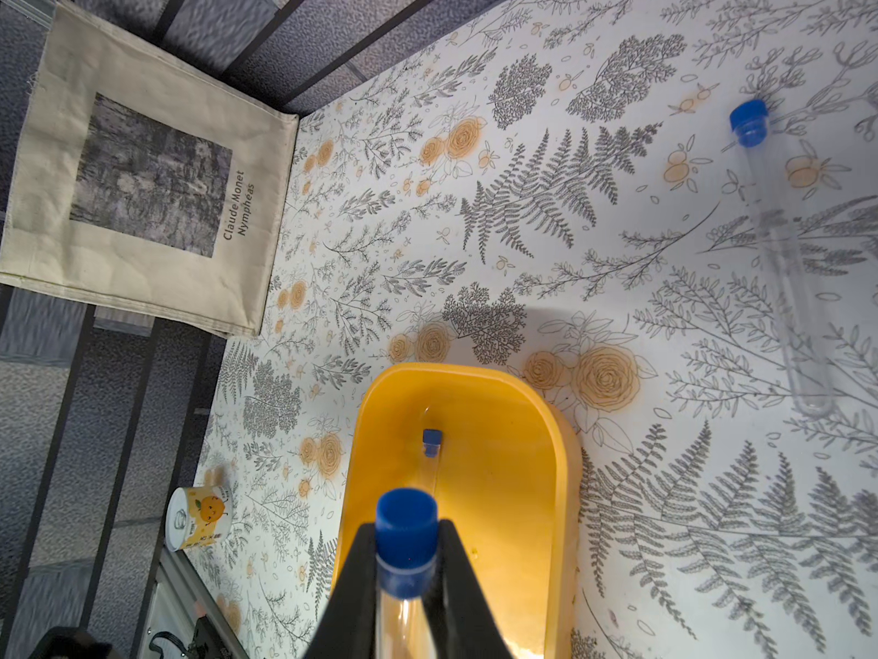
The small printed can is approximately 88 mm in width.
From where the picture was taken, the yellow plastic tray is about 268 mm away.
